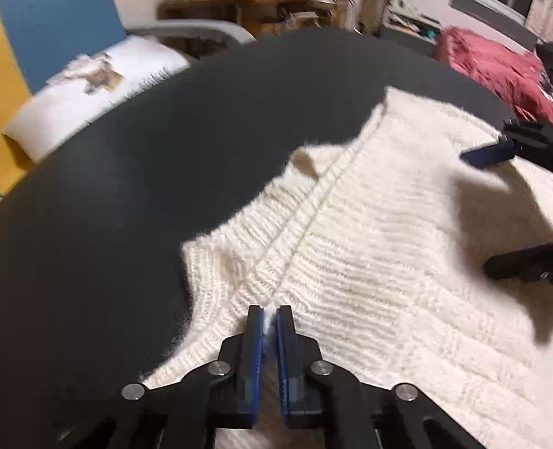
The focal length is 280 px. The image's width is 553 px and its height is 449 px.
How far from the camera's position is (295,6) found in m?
1.07

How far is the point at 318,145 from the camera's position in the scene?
231 millimetres

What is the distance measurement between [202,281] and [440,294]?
11.8 centimetres

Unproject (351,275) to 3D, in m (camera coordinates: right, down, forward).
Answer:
(0.035, 0.024, 0.124)

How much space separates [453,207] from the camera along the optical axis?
0.488ft

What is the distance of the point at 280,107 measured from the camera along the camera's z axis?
269mm

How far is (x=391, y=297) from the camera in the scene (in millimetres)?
114

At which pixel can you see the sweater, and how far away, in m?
(387, 267), 0.124 m

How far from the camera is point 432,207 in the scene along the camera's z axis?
149mm

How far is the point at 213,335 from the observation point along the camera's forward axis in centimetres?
11.1

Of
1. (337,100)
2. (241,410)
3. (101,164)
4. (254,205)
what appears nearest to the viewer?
(241,410)

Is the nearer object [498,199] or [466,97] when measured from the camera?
[498,199]

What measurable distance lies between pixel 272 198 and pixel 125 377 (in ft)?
0.45

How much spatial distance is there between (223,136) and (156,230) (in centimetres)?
11.0

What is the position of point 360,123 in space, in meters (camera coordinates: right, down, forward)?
(0.085, -0.103, 0.260)

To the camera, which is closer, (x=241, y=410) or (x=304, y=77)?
(x=241, y=410)

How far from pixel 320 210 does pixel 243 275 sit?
5.6 centimetres

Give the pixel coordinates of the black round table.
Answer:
(95, 218)

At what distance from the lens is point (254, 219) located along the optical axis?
0.527 feet
